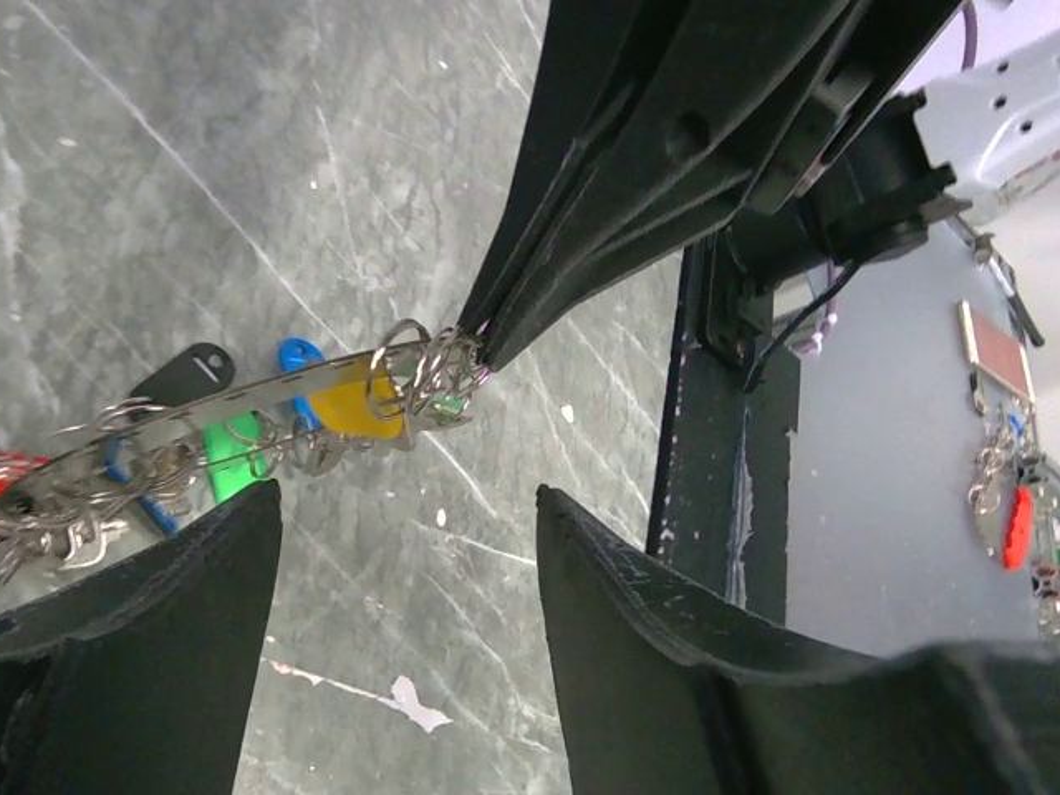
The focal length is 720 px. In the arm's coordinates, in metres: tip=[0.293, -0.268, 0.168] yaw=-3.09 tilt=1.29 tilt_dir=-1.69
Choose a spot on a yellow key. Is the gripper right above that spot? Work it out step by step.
Yellow key: at (345, 414)
Where the gripper would land: (216, 566)
Gap right in the image: about 0.000 m
Gap up in the image: about 0.026 m
Image right, in the arm's axes = (cos(yaw), sin(yaw)) = (cos(-3.09), sin(-3.09)) = (-0.999, -0.052)
Image up, in the arm's axes = (-sin(yaw), cos(yaw)) = (0.052, -0.999)
Move = gap right * image right + gap up * image up = 0.000 * (-0.999, -0.052) + 0.026 * (0.052, -0.999) = (0.001, -0.026) m
Target = tip + move = (0.293, -0.268) + (0.001, -0.026) = (0.294, -0.294) m
Length of the move = sqrt(0.001^2 + (-0.026)^2) = 0.026 m
Lined up (within 0.02 m)? 0.026 >= 0.02, so no
